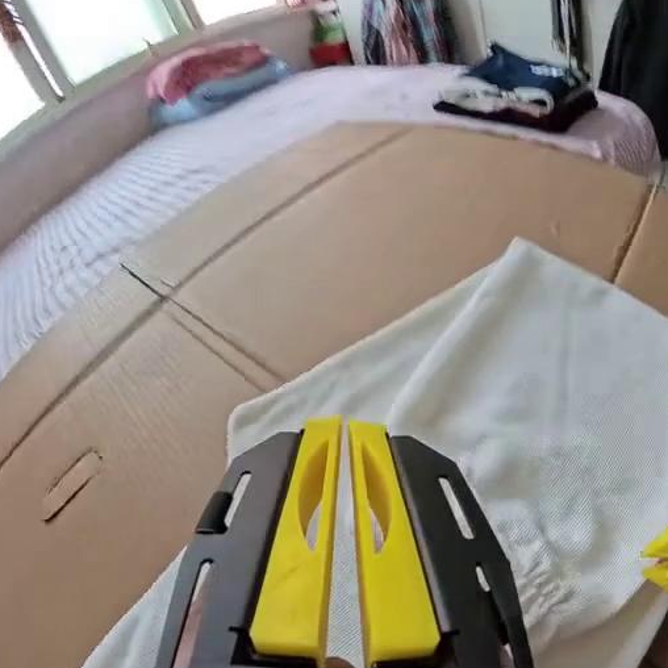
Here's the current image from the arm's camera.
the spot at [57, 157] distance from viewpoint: 2.26 m
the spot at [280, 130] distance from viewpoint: 1.45 m
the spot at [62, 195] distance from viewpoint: 2.36 m
